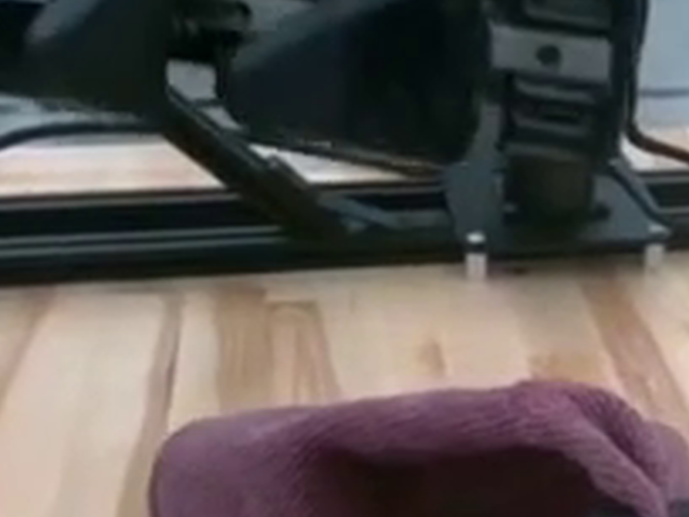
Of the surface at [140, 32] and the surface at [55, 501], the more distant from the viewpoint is the surface at [55, 501].
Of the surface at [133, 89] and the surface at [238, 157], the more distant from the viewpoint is the surface at [238, 157].
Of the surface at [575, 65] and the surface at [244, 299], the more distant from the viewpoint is the surface at [244, 299].
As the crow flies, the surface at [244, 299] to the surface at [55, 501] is 6.7 inches.
